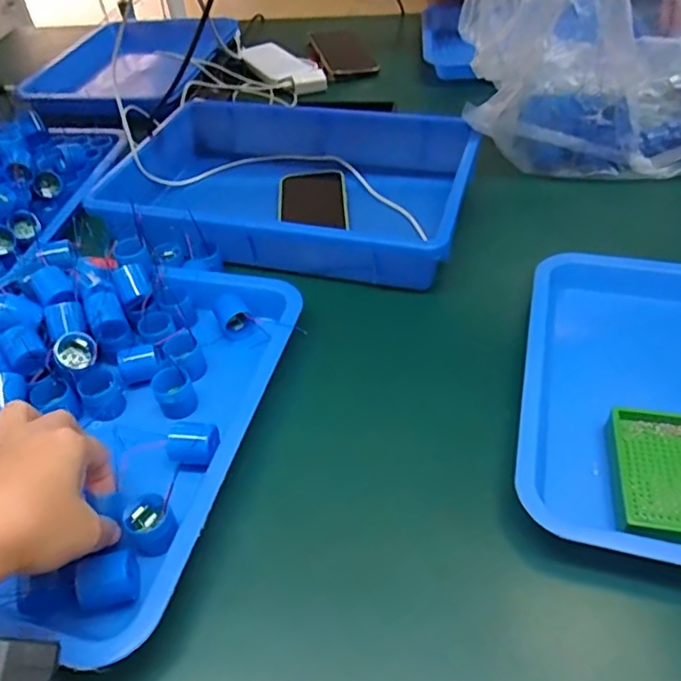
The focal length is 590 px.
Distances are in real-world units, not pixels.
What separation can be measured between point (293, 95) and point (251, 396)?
621 millimetres

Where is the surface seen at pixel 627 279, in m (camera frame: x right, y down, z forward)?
(0.254, -0.054, 0.533)

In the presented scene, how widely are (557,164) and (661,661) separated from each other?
53.7cm

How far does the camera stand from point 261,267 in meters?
0.592

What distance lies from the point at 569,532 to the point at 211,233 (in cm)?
41.0

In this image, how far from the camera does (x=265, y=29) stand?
1181 millimetres

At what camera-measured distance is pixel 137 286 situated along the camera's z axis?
0.523 m

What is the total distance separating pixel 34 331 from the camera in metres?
0.479

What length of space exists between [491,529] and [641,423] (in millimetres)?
131

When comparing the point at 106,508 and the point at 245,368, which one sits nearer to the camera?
the point at 106,508

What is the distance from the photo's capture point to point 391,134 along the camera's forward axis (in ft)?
2.279

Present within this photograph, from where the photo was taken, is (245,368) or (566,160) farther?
(566,160)

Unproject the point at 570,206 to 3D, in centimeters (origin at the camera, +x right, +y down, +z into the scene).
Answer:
(25.2, -14.6, 66.1)

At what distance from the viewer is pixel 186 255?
0.586 meters

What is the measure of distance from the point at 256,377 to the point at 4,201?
35.3 cm

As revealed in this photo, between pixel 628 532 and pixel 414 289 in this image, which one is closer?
pixel 628 532

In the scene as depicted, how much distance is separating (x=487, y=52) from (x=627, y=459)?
54.7 cm

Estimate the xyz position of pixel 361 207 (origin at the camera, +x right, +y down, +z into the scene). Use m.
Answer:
(0.023, -0.147, 0.661)

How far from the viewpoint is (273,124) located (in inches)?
29.70

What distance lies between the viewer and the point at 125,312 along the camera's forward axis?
0.509m

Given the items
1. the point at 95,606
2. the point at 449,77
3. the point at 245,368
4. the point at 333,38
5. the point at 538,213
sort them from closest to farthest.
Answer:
1. the point at 95,606
2. the point at 245,368
3. the point at 538,213
4. the point at 449,77
5. the point at 333,38

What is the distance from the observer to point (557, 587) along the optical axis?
0.357 m

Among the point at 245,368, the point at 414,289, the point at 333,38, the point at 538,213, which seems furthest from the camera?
the point at 333,38
